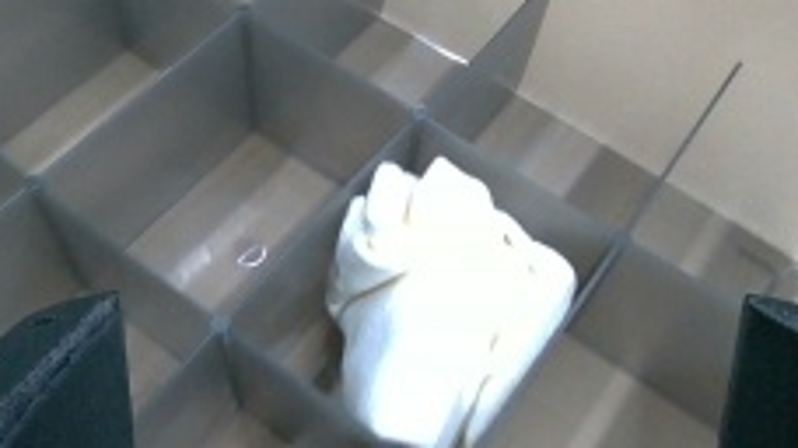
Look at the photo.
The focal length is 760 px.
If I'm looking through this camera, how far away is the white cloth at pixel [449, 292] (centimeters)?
17.5 cm
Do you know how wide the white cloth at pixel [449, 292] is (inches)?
2.0 in
